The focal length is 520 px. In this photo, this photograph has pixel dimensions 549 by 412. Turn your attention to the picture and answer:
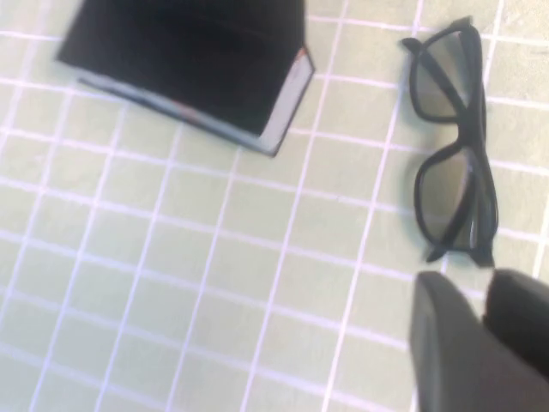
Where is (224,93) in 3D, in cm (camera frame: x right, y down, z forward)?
(-3.1, -7.9, 33.2)

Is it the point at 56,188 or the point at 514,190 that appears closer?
the point at 514,190

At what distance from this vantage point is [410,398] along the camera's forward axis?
0.305 meters

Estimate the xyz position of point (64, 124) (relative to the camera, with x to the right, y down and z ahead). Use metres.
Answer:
(-0.160, -0.072, 0.404)

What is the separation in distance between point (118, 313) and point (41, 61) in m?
0.216

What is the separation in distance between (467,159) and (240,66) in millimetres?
152

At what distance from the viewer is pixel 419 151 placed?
33.3 cm

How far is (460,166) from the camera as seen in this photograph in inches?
12.82

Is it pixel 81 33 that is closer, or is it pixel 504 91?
pixel 504 91

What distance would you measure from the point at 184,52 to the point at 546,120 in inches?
9.11

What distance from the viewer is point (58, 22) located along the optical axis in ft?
1.399

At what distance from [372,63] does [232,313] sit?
0.632ft

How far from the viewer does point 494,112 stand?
1.072 feet

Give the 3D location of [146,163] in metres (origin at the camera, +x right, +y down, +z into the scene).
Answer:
(-0.092, -0.039, 0.379)

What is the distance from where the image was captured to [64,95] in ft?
1.344

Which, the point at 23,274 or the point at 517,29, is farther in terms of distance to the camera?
the point at 23,274

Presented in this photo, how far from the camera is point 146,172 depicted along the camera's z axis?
0.378 metres

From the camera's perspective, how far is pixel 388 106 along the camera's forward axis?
1.130 ft

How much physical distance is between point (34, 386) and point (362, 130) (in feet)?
0.947

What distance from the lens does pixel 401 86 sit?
0.344 metres

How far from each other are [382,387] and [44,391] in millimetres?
233
